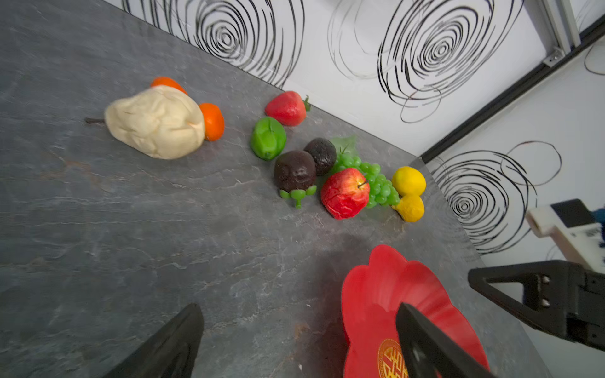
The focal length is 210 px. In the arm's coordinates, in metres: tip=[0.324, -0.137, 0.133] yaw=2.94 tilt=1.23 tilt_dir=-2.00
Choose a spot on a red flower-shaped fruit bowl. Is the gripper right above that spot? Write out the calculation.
Red flower-shaped fruit bowl: at (377, 294)
Spot straight below the gripper: (216, 347)
Gap right in the image ≈ 0.189 m
Gap up in the image ≈ 0.059 m
Image right, in the arm's axes = (cos(yaw), sin(yaw)) = (cos(2.94), sin(2.94)) = (-0.980, 0.200)
Image up, in the arm's axes = (-sin(yaw), cos(yaw)) = (-0.200, -0.980)
Move = gap right × image right + gap up × image up = 0.189 × (-0.980, 0.200) + 0.059 × (-0.200, -0.980) = (-0.197, -0.020) m
Goal = tip + move = (0.324, -0.137) + (-0.197, -0.020) = (0.127, -0.157) m
Length of the move = √((-0.197)² + (-0.020)²) = 0.198 m
Lined up (within 0.02 m)? 0.198 ≥ 0.02, so no
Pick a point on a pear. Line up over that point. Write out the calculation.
Pear: at (410, 208)
Spot straight below the gripper: (216, 347)
Gap right in the image ≈ 0.330 m
Gap up in the image ≈ 0.233 m
Image right, in the arm's axes = (cos(yaw), sin(yaw)) = (cos(2.94), sin(2.94)) = (-0.980, 0.200)
Image up, in the arm's axes = (-sin(yaw), cos(yaw)) = (-0.200, -0.980)
Move = gap right × image right + gap up × image up = 0.330 × (-0.980, 0.200) + 0.233 × (-0.200, -0.980) = (-0.370, -0.162) m
Goal = tip + move = (0.324, -0.137) + (-0.370, -0.162) = (-0.046, -0.299) m
Length of the move = √((-0.370)² + (-0.162)²) = 0.404 m
Already lined up (within 0.02 m)? 0.404 ≥ 0.02, so no
